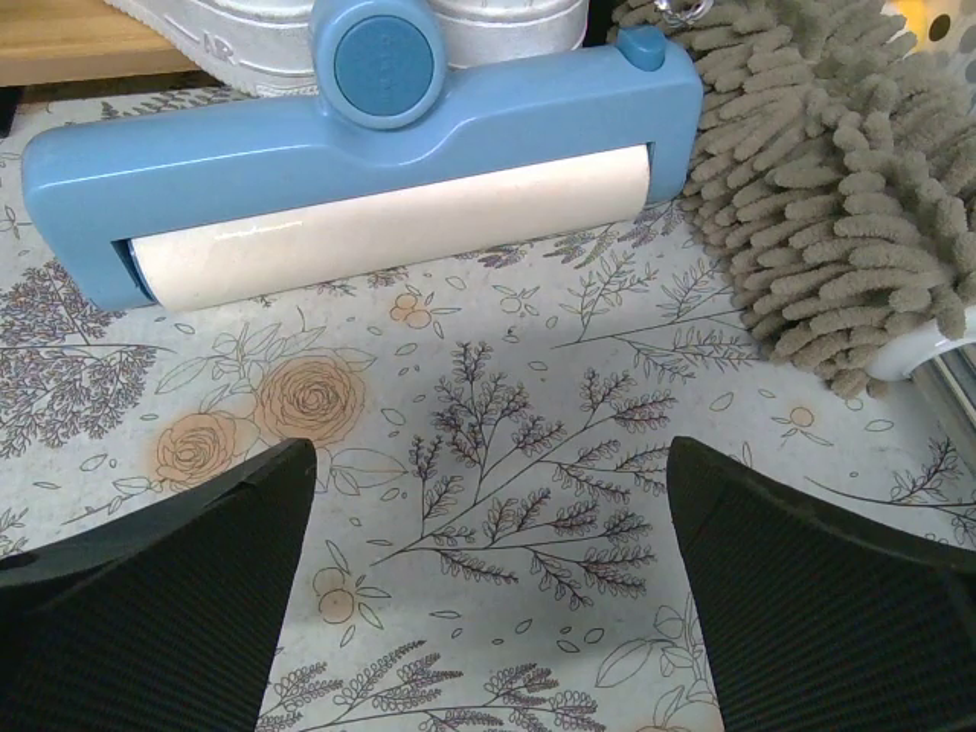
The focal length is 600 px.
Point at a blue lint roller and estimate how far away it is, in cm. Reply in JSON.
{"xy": [191, 209], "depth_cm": 19.4}
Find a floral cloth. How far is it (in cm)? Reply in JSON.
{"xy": [493, 400], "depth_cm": 21.7}
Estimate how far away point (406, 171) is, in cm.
20.2
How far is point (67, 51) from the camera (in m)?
0.246
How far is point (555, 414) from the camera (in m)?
0.215
